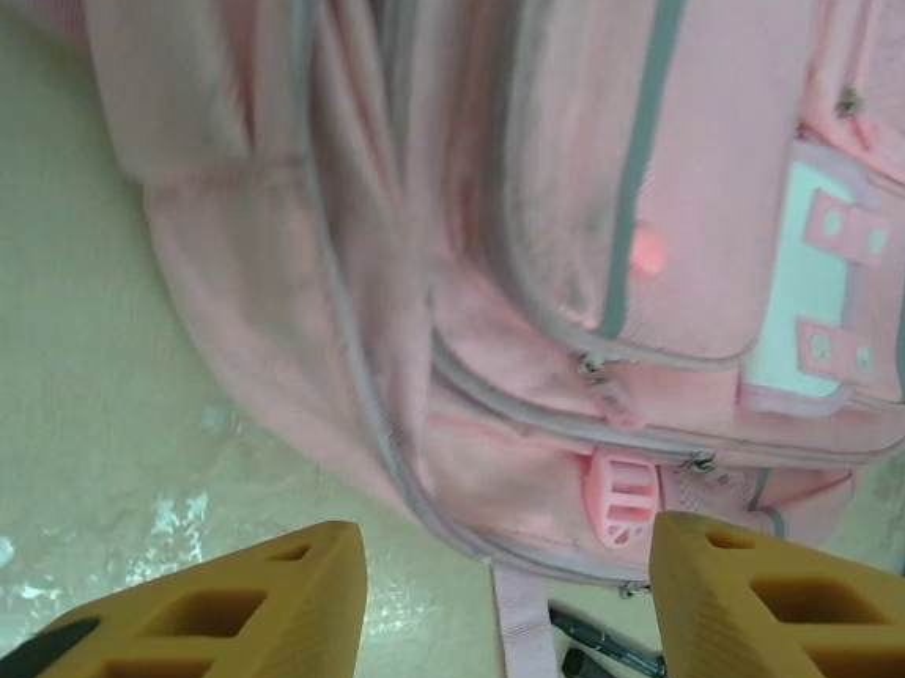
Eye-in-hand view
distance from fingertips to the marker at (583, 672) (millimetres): 238
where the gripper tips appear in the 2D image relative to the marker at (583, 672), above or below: above
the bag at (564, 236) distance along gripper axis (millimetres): 100
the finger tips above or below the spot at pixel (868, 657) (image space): above
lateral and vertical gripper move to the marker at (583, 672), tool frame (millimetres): 39 right; 205 down
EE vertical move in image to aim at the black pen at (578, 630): down
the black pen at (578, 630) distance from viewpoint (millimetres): 286
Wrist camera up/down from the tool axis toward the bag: up
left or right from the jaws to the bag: right
